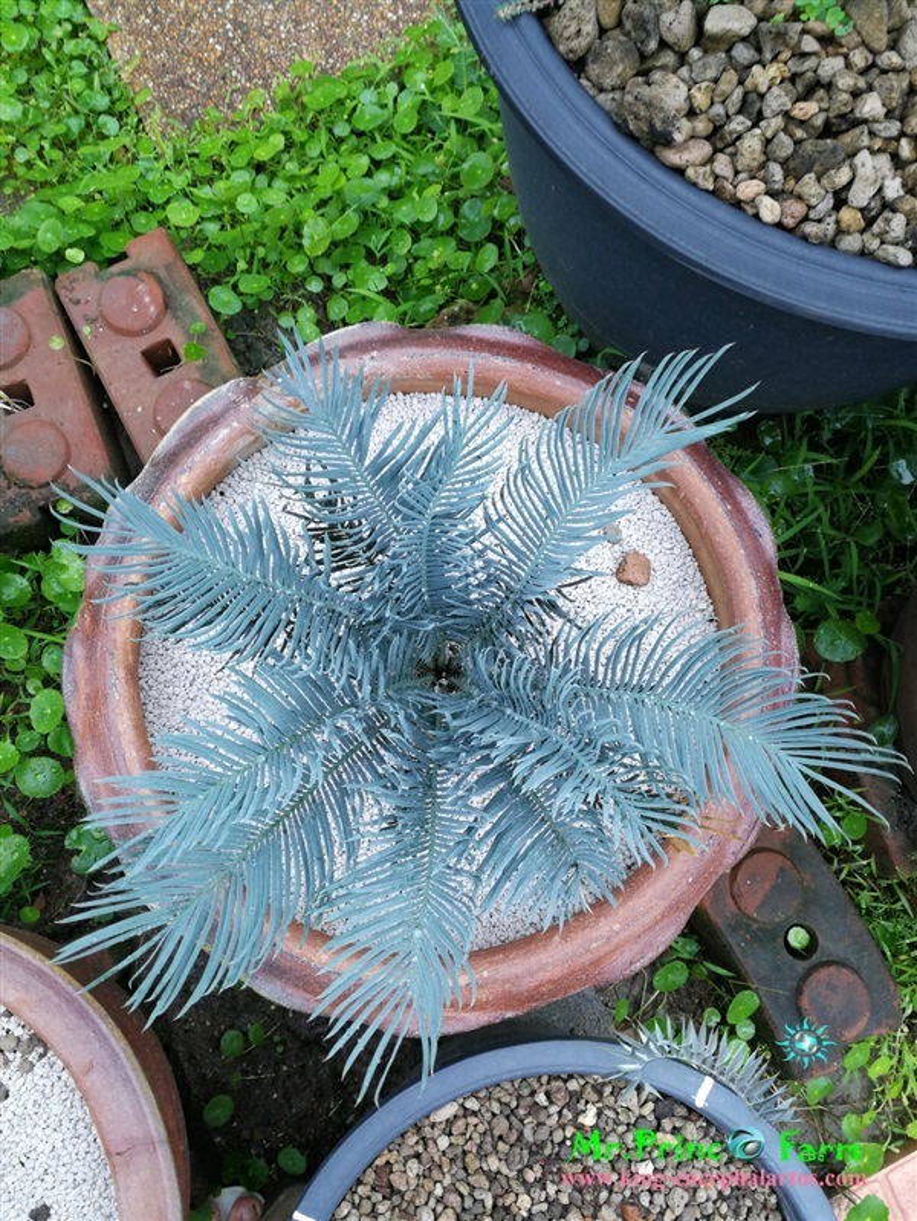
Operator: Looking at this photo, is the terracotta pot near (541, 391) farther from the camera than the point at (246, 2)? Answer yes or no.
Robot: No.
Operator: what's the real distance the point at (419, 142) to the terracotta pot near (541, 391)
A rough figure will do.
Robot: About 0.5m.
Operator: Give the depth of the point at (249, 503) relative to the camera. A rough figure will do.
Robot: About 1.3m.
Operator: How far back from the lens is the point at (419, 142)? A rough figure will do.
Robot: About 1.6m.
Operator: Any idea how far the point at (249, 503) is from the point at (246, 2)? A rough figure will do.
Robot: About 0.6m.
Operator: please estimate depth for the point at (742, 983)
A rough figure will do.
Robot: About 1.5m.
